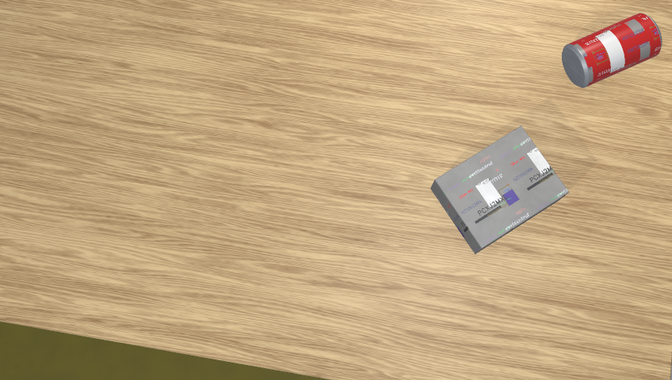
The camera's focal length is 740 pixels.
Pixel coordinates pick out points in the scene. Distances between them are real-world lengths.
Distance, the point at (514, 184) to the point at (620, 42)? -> 0.251 metres
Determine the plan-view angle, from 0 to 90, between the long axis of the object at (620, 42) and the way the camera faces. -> 69 degrees
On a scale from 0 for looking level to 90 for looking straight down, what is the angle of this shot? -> 77 degrees
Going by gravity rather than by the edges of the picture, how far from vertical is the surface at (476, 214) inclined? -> 90 degrees
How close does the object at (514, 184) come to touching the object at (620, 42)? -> 0.115 metres
